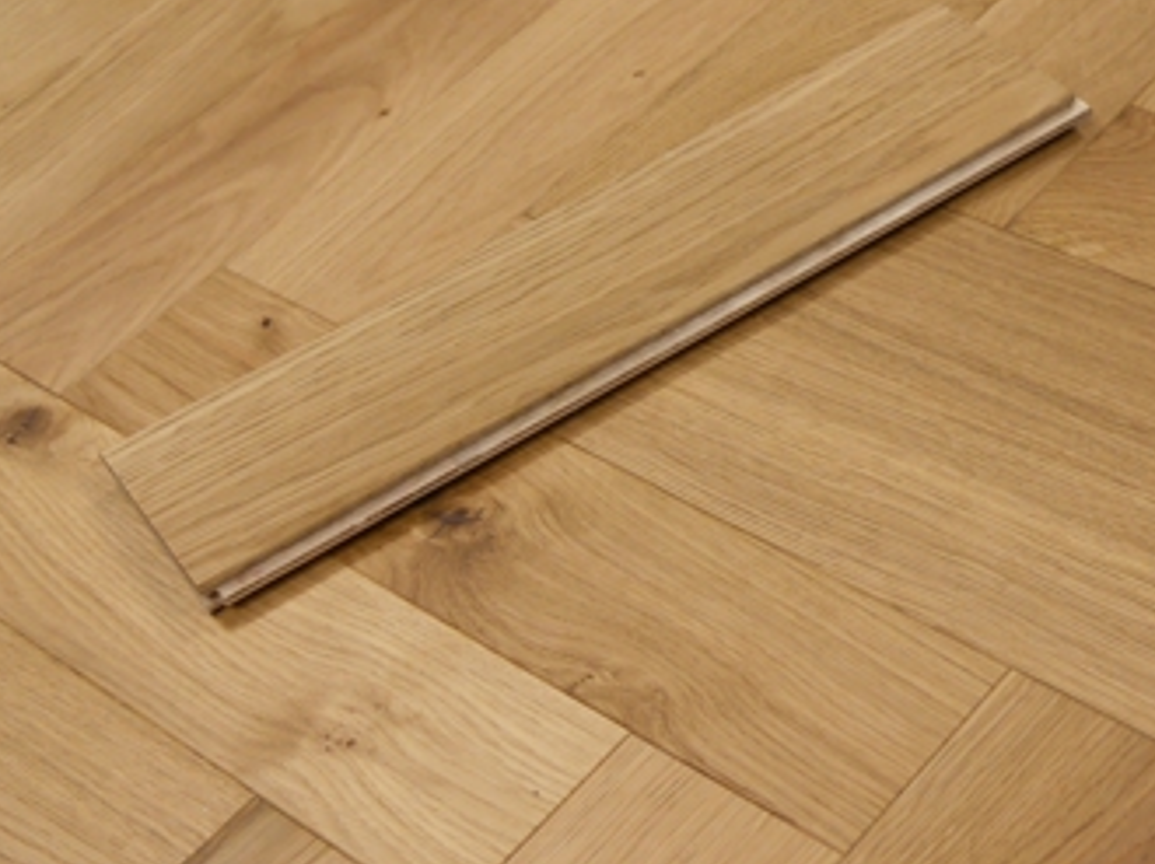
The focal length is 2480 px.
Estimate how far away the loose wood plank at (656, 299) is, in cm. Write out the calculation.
Endpoints: (159, 544), (1022, 60)
Physical size ~ 38.9 cm
Size in pixels = sqrt((1022 - 159)**2 + (544 - 60)**2) = 989 px
Distance from the camera = focal length * physical size / size in pixels = 2480 * 38.9 / 989 = 97.5 cm
